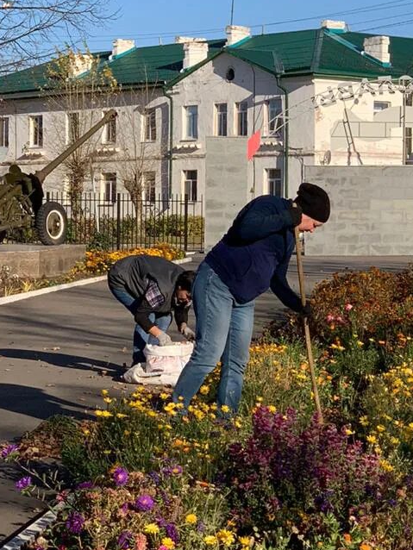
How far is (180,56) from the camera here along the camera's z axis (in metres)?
62.1

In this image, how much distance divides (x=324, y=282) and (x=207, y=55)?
145 feet

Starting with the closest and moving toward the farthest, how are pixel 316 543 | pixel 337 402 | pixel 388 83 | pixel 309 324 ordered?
pixel 316 543 → pixel 337 402 → pixel 309 324 → pixel 388 83

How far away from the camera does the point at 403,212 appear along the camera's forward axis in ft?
105

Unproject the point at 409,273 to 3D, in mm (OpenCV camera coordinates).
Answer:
(2643, -19, 16005)

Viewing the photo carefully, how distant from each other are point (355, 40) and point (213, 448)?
179 feet

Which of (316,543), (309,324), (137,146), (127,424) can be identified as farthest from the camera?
(137,146)

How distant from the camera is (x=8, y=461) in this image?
313 inches

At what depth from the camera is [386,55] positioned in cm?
5743

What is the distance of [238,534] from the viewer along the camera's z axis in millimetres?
5762

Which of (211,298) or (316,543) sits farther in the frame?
(211,298)

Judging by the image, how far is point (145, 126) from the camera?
59.6 metres

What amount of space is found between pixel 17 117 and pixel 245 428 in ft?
190

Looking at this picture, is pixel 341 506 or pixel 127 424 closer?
pixel 341 506

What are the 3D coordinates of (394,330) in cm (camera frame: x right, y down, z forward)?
(179, 53, 1175)

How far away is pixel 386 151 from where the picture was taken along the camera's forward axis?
180 ft

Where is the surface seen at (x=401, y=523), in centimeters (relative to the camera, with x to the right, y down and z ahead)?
(88, 111, 560)

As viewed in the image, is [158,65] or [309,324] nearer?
[309,324]

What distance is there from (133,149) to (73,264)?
119 feet

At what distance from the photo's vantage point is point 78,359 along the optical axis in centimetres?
1236

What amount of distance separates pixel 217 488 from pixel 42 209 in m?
18.4

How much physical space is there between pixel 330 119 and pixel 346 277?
127 ft

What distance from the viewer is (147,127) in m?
59.7
